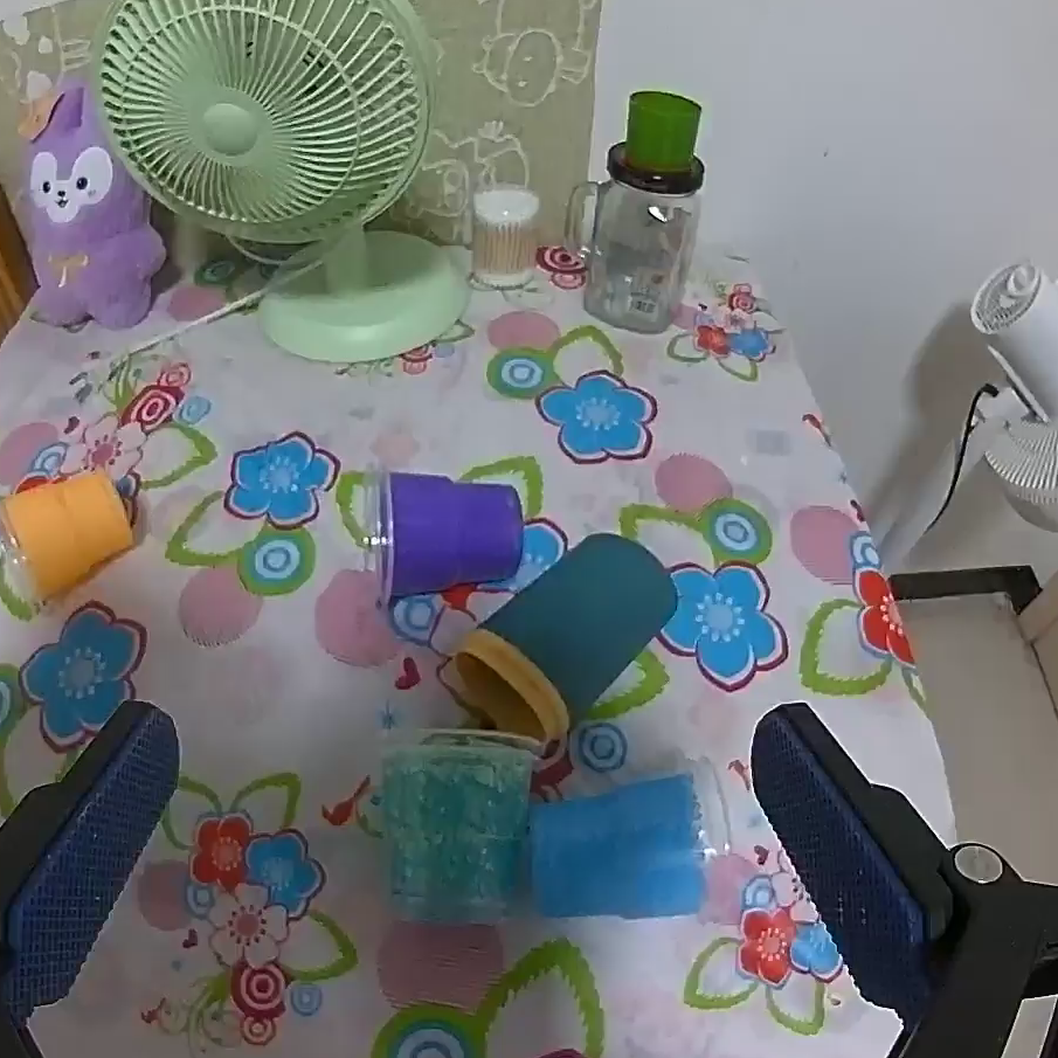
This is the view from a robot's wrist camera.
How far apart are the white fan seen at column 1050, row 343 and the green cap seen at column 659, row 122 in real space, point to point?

approx. 44.3 cm

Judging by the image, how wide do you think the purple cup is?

approx. 5.9 cm

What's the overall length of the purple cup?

approx. 8.3 cm

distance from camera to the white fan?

approx. 50.3 cm

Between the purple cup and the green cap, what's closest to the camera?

the purple cup

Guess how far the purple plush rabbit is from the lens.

approx. 52.5 cm

